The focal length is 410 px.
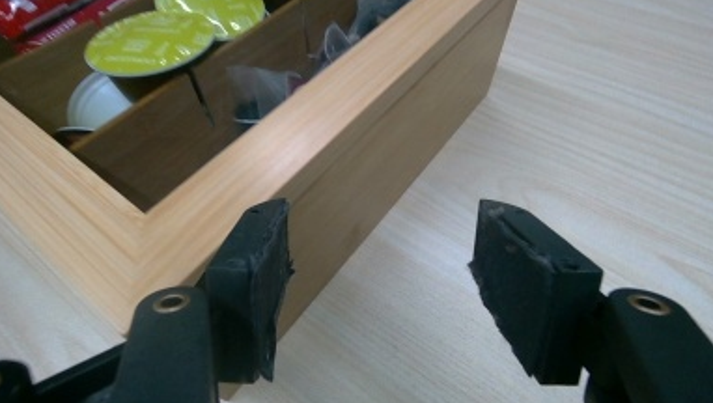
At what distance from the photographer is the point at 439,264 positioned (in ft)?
0.64

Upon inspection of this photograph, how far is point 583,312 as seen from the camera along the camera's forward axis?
7.0 cm

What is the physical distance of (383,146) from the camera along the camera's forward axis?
0.535ft

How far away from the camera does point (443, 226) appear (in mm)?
207

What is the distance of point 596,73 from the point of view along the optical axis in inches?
10.96

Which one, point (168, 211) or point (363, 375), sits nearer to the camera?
point (168, 211)

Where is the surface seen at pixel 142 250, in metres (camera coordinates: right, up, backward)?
(-0.055, -0.013, -0.102)

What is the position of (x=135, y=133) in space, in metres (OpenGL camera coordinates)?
(-0.087, 0.027, -0.156)

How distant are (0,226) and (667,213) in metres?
0.35

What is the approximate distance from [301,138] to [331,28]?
0.348 feet

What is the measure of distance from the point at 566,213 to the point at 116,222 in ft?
0.66

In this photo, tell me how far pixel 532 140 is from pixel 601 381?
0.648ft

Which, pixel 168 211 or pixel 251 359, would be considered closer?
pixel 251 359

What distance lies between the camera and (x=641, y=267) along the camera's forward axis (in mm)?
193

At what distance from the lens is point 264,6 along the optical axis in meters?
0.21

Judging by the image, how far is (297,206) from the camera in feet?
0.40

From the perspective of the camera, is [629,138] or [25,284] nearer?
[25,284]

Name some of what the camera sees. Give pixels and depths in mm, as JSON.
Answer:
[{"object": "box", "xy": [391, 97], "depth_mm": 145}]
